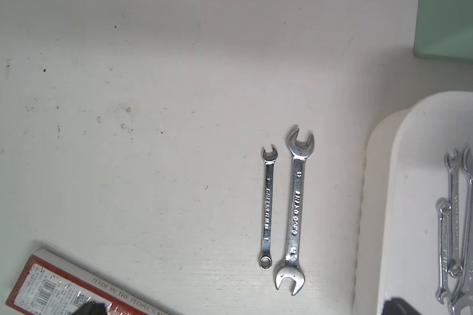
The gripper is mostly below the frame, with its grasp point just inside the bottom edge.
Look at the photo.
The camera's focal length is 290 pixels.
The large wrench near 301,150 is positioned to the gripper's right.
The separation between the fingertips and the small wrench near 269,157 measures 18.9 centimetres.
